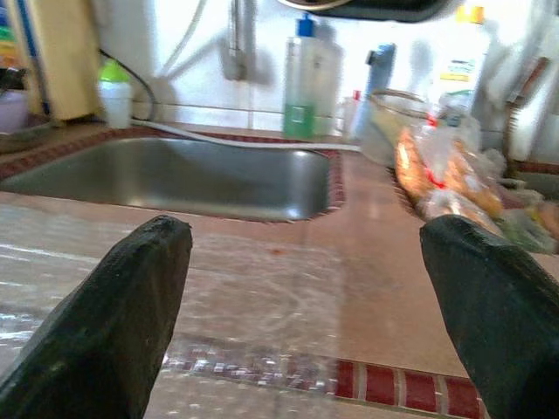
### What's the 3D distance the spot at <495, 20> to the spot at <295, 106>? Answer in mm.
345 mm.

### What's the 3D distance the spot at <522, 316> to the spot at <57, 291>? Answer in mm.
238 mm.

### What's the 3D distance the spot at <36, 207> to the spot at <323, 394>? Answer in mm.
309 mm.

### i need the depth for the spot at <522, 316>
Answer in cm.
6.3 cm.

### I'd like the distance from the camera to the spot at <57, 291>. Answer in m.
0.215 m.

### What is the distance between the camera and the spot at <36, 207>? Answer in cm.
33.0 cm.

